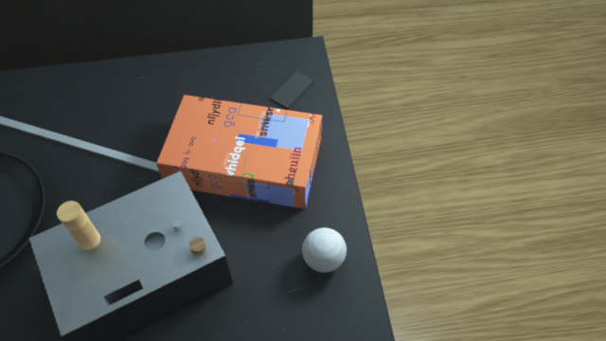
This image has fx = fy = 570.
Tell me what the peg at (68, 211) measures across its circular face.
2.2cm

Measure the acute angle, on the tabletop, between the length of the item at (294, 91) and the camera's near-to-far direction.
36°

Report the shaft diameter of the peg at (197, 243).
1.6cm

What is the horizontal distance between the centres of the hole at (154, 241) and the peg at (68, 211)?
6.8cm

